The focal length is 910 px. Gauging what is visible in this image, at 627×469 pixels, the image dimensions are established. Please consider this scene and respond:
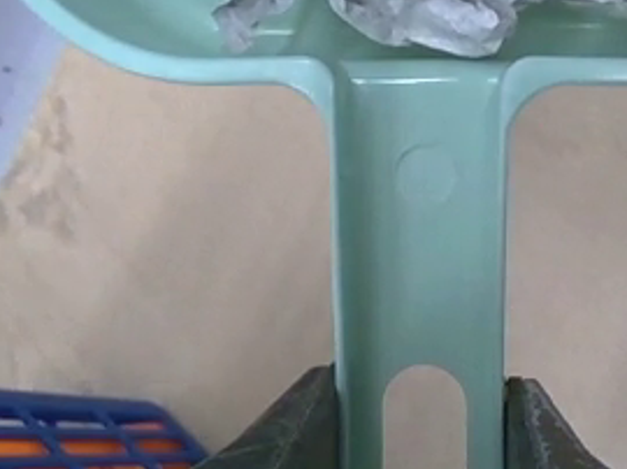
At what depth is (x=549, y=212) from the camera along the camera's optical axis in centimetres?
36.8

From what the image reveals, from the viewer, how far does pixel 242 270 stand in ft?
1.426

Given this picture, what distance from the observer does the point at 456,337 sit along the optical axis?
136mm

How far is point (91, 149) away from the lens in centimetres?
48.4

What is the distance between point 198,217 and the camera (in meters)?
0.449

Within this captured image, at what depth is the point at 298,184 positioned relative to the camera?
425mm

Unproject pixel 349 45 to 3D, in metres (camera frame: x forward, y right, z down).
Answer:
(0.152, 0.006, -0.031)

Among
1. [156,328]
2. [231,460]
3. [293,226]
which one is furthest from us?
[156,328]

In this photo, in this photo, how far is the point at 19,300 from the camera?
49.6cm

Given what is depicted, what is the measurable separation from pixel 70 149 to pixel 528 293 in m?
0.252

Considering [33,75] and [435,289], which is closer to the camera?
[435,289]

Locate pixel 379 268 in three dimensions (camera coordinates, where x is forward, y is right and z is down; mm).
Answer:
(137, 10, 5)

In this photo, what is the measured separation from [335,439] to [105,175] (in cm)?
37.1

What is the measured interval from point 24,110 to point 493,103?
0.421 m

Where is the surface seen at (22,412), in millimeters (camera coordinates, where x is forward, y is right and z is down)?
(358, -106, 66)

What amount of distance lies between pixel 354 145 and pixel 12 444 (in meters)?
0.244

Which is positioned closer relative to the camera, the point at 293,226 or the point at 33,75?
the point at 293,226

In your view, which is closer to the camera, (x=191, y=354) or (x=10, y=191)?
(x=191, y=354)

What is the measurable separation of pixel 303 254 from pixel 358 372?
0.928 ft

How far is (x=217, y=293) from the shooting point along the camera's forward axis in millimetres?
440

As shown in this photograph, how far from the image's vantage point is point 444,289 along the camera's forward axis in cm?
13.5

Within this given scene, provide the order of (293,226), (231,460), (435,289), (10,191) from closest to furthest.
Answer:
(231,460), (435,289), (293,226), (10,191)

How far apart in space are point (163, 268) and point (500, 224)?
338 mm
